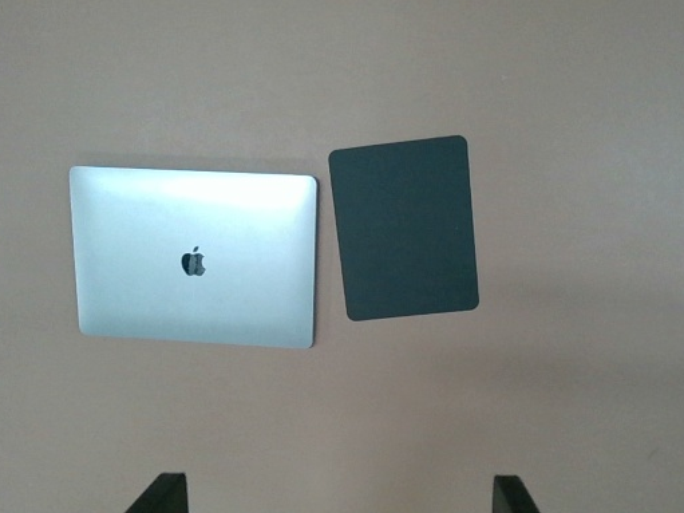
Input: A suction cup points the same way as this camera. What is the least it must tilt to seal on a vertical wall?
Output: 82°
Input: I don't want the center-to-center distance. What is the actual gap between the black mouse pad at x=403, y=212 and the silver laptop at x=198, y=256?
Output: 18 mm
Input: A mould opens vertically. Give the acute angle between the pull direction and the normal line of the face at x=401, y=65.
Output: 0°
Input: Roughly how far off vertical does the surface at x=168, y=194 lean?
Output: 89°
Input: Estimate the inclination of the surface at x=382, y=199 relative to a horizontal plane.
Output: 1°
